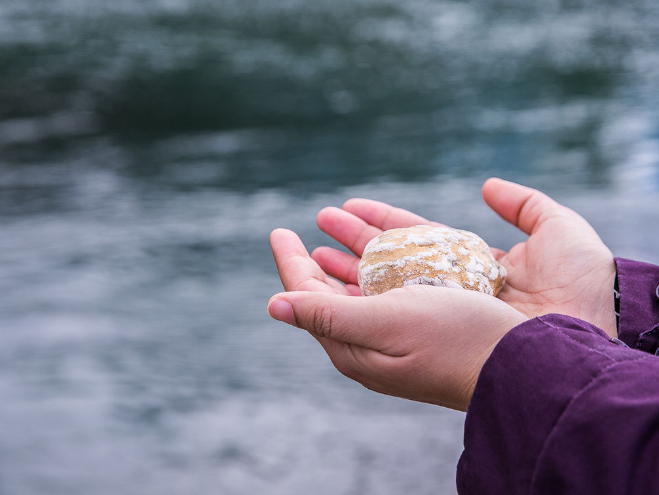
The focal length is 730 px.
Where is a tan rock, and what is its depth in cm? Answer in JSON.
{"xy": [428, 260], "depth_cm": 40.8}
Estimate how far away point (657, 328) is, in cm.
35.4
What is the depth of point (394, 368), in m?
0.343
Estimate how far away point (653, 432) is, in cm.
24.7
